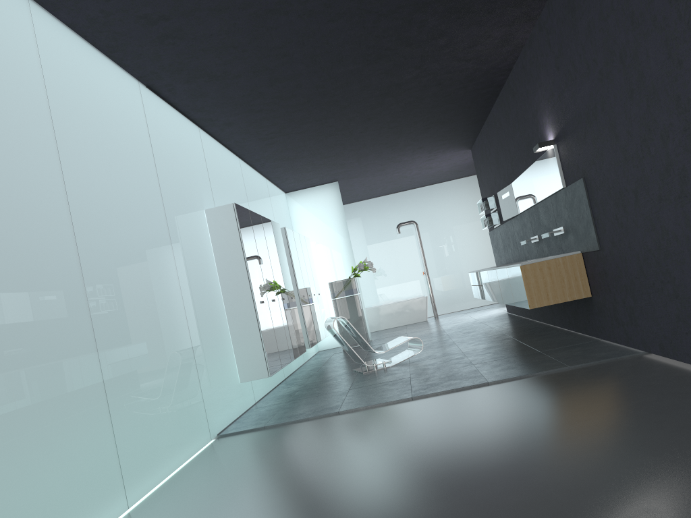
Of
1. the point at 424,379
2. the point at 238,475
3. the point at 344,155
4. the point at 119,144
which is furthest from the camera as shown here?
the point at 344,155

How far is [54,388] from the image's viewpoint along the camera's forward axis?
3693 mm

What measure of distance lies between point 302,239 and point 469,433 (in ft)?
27.8

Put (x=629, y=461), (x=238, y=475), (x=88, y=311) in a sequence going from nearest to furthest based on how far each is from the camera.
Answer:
(x=629, y=461) → (x=88, y=311) → (x=238, y=475)

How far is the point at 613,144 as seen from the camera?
5.49 m

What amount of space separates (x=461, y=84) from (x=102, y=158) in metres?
5.53

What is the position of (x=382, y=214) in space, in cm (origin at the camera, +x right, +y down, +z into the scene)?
(108, -169, 1762)

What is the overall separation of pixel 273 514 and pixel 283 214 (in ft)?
33.0

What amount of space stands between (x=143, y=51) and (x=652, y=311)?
5.28 meters

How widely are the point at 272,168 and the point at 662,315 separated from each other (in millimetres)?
7770

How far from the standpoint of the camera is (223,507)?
12.7 ft

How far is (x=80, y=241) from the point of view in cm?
437

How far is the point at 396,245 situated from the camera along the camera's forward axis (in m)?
17.6

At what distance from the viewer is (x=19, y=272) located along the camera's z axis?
3.60 m

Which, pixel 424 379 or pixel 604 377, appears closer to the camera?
pixel 604 377

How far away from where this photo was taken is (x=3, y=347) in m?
3.32

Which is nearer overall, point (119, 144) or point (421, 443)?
point (421, 443)

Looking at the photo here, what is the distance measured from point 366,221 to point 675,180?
43.7 feet

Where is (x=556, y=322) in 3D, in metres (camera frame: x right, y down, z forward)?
(3.21, 0.76, 9.12)

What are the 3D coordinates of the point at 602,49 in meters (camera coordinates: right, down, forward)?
(2.27, -1.97, 5.29)

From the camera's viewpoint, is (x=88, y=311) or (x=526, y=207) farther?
(x=526, y=207)

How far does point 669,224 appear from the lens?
4.74 metres

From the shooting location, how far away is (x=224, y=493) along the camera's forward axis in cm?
417
